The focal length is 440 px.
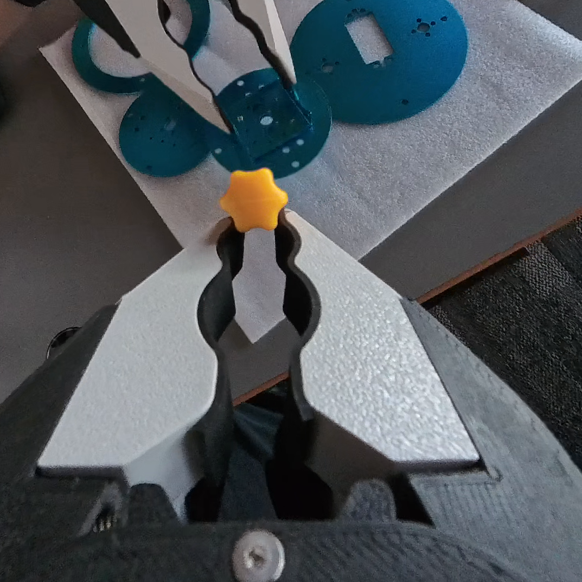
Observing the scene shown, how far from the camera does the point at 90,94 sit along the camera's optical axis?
323mm

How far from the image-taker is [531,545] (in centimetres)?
6.0

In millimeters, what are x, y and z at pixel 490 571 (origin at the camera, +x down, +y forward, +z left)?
(31, 54, -22)

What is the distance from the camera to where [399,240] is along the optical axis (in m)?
0.267

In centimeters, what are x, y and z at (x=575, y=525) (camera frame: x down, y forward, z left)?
(3.0, 6.2, -3.6)

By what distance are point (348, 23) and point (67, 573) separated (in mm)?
346

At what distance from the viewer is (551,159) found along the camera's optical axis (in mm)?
264

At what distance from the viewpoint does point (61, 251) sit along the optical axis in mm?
299

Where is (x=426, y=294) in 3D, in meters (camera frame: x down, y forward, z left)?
(0.000, 0.259, -0.076)

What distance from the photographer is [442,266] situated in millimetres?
260

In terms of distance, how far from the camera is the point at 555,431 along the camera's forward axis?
0.865m

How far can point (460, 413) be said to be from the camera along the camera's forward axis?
75 mm

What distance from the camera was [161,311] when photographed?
0.092m
